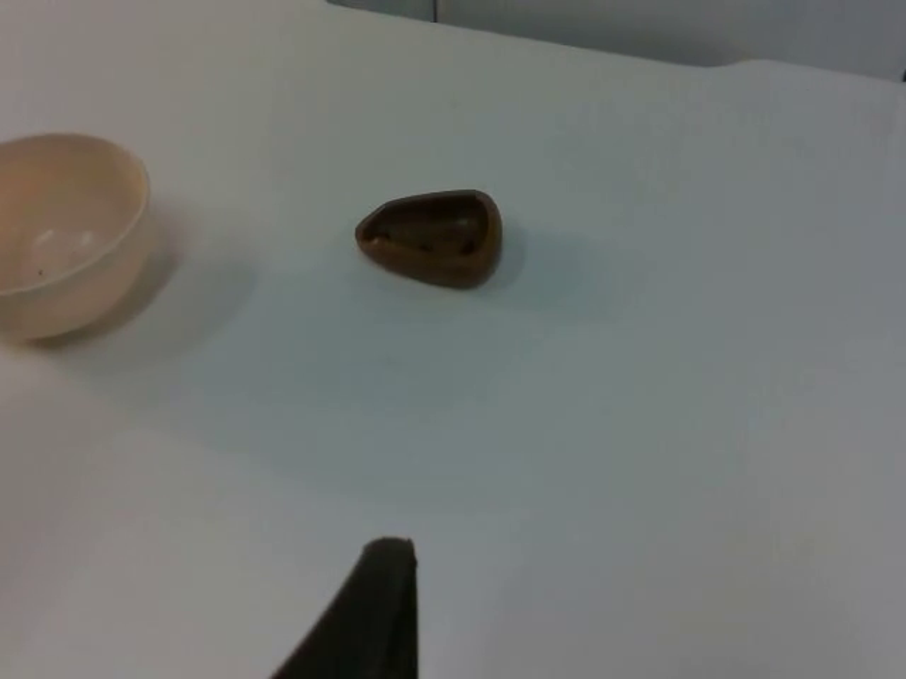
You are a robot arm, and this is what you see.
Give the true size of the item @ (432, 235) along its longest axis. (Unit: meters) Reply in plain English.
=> The length of the item @ (432, 235) is about 0.094 meters.
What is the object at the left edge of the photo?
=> A pale, round bowl
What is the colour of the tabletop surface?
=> White
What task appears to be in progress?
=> Possibly approaching an object to grasp it
